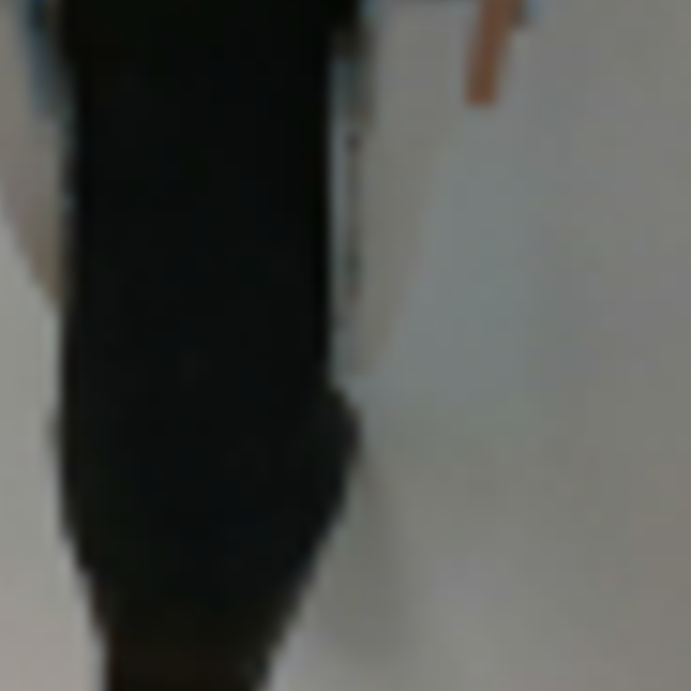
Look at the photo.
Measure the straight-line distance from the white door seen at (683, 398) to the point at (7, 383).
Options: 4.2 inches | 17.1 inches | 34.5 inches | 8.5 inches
4.2 inches
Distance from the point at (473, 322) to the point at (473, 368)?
0.3 inches
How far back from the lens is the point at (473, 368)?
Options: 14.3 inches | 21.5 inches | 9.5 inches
9.5 inches
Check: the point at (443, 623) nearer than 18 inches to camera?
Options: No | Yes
Yes
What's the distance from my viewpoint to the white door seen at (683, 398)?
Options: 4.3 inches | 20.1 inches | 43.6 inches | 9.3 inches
9.3 inches
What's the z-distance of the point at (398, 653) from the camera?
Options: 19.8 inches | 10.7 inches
10.7 inches
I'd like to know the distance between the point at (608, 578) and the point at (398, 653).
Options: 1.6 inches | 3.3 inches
1.6 inches
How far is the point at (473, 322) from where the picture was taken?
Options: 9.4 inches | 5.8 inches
9.4 inches
